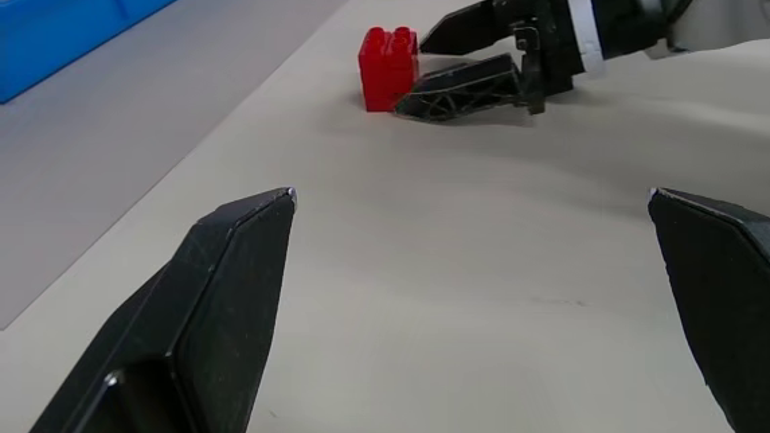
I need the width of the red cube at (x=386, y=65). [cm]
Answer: 3.4 cm
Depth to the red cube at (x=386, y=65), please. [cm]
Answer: 30.2 cm
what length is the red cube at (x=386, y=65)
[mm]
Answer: 50 mm
